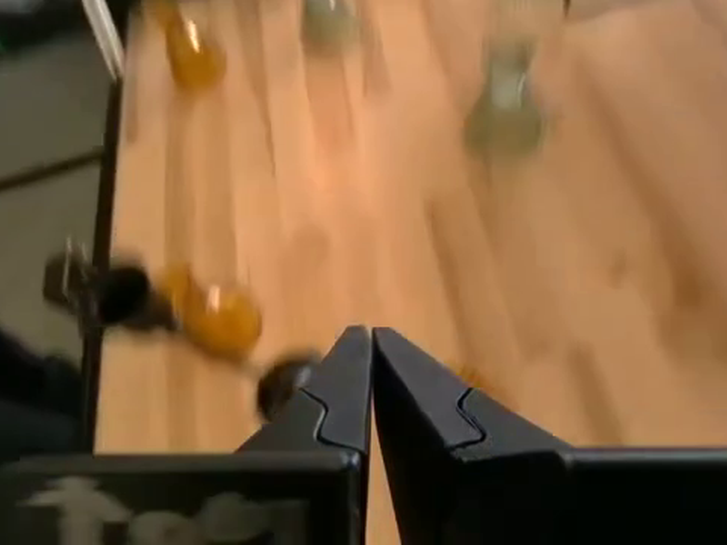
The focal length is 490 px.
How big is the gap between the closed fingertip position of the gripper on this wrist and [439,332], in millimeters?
284

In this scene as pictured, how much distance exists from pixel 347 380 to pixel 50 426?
37.05 inches

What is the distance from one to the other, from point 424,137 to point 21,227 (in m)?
1.730

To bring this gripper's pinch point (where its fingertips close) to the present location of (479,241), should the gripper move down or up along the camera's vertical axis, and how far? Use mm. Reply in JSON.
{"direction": "up", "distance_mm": 44}

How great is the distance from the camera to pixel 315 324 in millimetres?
412

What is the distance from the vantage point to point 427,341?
38.5 centimetres

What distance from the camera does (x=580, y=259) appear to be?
38.6 cm

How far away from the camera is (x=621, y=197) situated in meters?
0.399

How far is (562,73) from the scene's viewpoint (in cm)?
45.8

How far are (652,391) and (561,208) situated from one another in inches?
5.98

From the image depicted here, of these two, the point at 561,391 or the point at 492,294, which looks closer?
the point at 561,391

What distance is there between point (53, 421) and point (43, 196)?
1202 millimetres

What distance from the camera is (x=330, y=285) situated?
0.423 metres

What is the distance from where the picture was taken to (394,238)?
428mm

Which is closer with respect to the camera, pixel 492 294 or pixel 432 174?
pixel 492 294

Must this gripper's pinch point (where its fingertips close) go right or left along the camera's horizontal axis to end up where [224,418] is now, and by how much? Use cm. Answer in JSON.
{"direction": "left", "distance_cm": 11.8}

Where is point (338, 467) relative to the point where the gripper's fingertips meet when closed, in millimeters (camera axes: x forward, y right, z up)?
(-76, -5, 4)

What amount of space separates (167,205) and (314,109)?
0.184m

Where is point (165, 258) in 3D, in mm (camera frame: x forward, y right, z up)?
(474, -197, 14)

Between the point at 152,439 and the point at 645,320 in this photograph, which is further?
the point at 152,439

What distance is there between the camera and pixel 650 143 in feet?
1.354

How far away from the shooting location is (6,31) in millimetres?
678

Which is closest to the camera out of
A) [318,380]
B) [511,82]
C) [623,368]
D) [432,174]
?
[318,380]

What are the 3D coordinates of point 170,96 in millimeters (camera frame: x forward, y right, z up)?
(569, -232, 212)

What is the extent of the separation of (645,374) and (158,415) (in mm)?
380

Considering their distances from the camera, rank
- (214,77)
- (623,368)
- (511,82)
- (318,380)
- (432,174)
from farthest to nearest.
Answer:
(214,77)
(432,174)
(511,82)
(623,368)
(318,380)

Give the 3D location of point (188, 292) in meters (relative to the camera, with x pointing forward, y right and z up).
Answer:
(0.364, -0.133, -0.016)
